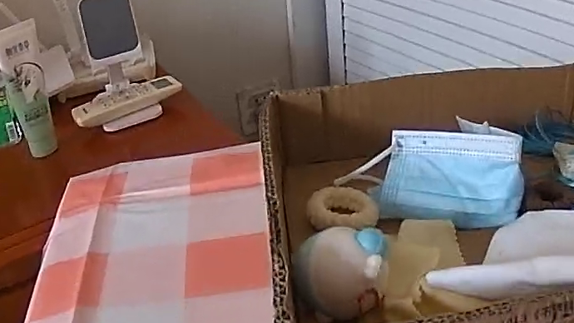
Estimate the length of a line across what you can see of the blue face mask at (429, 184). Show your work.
Real size ≈ 5.6 cm
Edge pixels: (428, 218), (433, 131)
Apparent size = √((433 - 428)² + (218 - 131)²) = 87 px
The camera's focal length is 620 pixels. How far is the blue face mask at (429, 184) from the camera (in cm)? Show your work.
Depth = focal length · real size / apparent size = 620 · 5.6 / 87 = 39.9 cm
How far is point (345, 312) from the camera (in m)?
0.298
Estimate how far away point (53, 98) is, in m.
0.759
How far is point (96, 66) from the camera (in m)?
0.661
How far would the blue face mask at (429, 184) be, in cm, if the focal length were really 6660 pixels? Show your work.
Depth = focal length · real size / apparent size = 6660 · 5.6 / 87 = 428.7 cm
